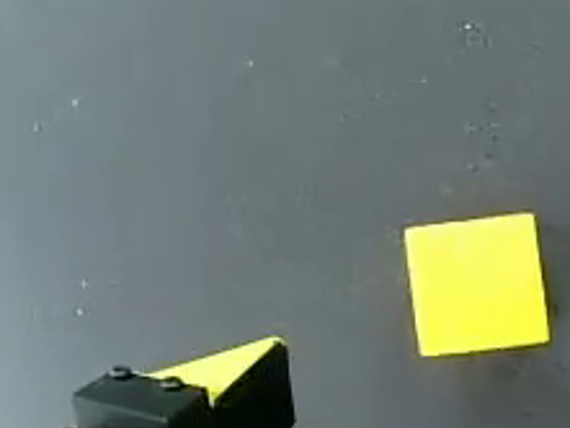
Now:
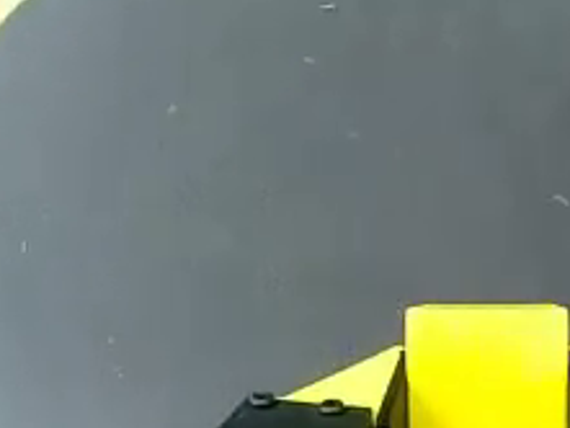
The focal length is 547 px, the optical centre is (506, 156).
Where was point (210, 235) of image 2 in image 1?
[215, 232]
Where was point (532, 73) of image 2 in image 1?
out of view
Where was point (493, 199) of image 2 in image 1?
[551, 336]
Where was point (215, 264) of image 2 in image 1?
[210, 265]
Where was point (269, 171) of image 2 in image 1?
[308, 193]
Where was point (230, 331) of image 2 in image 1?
[202, 342]
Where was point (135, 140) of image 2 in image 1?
[171, 83]
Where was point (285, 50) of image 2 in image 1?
[378, 57]
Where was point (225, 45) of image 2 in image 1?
[311, 19]
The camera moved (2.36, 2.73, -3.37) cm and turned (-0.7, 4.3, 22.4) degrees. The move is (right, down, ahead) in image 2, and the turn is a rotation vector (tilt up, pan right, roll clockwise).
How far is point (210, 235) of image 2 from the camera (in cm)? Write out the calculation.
Match in image 1: (215, 232)
Lens distortion: too large to triangulate
Depth by eye ≈ 17.9 cm
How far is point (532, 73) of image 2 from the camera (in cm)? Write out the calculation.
Match in image 1: out of view, so can't triangulate
Depth by eye ≈ 18.7 cm
